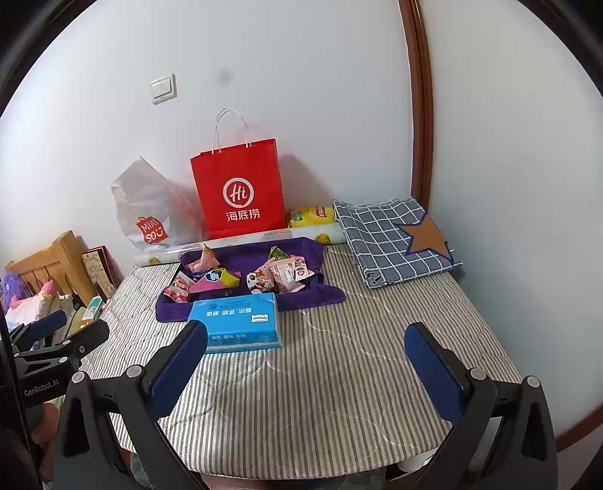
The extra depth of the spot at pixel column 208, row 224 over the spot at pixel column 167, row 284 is 97 mm.
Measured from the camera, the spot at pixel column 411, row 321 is 388 mm away.
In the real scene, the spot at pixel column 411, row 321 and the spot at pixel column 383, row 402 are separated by 170 mm, point to point.
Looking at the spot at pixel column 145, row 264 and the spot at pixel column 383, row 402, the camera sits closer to the spot at pixel column 383, row 402.
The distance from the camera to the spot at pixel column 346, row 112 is 599 mm.
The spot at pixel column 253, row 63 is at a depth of 489 mm.
